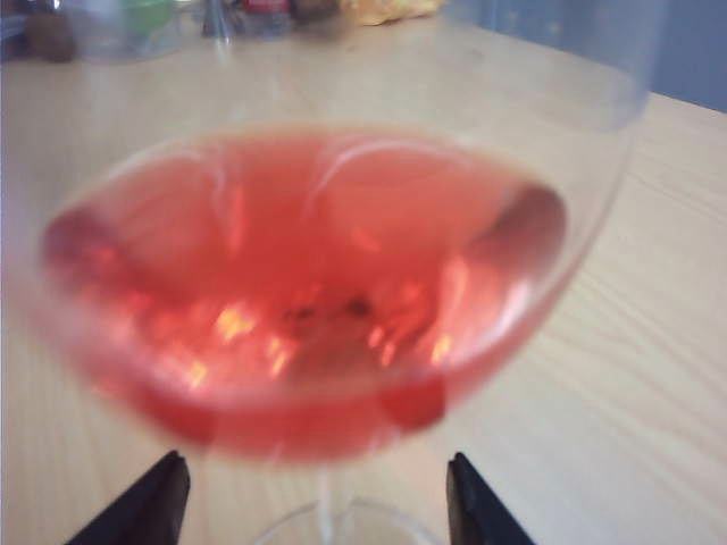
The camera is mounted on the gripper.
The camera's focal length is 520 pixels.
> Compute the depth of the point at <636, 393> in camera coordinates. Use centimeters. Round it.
22 cm or so.
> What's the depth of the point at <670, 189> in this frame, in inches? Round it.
It's about 15 in away.
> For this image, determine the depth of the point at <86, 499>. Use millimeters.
It's 183 mm away.
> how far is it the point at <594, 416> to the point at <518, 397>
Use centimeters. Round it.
They're about 3 cm apart.
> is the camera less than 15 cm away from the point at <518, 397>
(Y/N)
N
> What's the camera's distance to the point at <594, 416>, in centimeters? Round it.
The depth is 21 cm.
